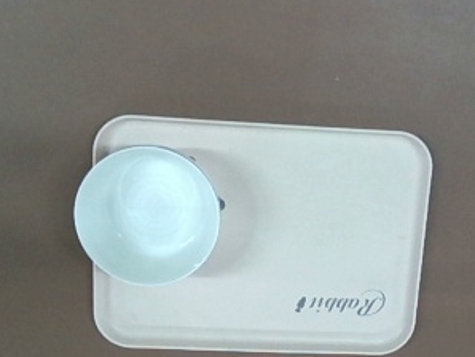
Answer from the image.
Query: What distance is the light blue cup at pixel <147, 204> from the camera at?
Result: 553 millimeters
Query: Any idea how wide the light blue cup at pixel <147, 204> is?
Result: 119 millimeters
